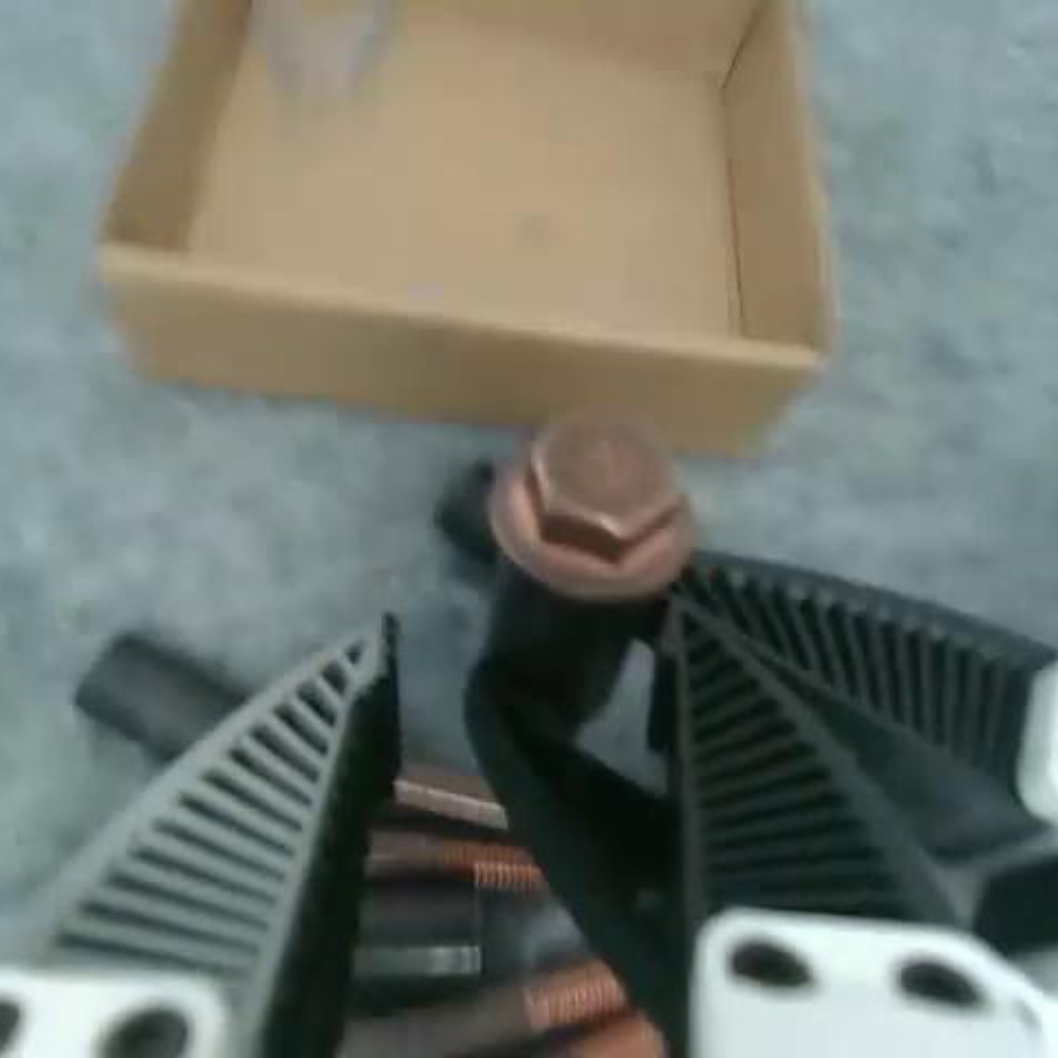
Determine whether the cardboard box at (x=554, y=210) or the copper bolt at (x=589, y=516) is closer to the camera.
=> The copper bolt is the nearer one.
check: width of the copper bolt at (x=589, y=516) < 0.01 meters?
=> no
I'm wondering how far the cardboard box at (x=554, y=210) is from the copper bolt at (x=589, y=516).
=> I get 16.8 centimeters.
